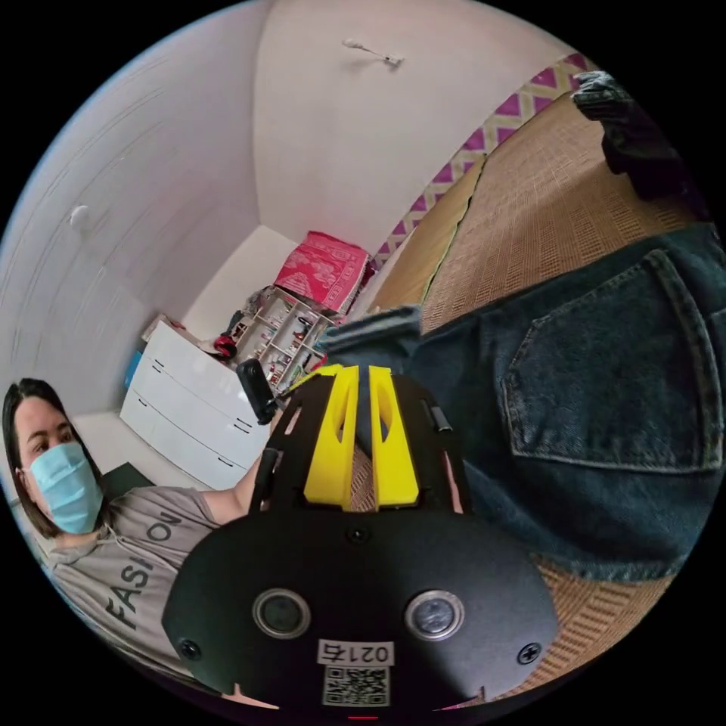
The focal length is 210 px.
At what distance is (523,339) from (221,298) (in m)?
3.55

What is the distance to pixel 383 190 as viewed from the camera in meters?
1.65

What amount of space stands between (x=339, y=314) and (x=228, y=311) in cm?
167.8

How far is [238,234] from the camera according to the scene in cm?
260.0

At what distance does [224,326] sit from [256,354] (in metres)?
0.71

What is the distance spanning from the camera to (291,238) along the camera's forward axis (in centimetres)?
292.6

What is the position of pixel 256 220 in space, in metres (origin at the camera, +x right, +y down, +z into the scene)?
(-1.810, -2.468, 2.739)

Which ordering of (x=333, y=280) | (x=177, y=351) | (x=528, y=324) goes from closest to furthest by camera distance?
1. (x=528, y=324)
2. (x=177, y=351)
3. (x=333, y=280)

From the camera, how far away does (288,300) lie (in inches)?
107.83

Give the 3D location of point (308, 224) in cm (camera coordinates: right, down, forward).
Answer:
(-80.6, -202.5, 250.2)

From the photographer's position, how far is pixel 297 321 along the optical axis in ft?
9.20

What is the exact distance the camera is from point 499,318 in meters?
0.25

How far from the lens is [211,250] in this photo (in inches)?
91.96

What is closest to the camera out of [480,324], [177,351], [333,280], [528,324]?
[528,324]

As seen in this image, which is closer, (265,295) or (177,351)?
(177,351)

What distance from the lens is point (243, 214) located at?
242.2cm

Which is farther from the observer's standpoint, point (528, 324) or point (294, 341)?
point (294, 341)

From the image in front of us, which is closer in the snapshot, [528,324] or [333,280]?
[528,324]

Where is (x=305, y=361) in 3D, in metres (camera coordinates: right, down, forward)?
(-0.832, -0.135, 2.837)

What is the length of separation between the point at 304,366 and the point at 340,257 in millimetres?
1527

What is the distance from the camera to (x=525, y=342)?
0.19 meters

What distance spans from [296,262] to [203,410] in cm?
214.0

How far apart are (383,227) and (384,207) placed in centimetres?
26.5
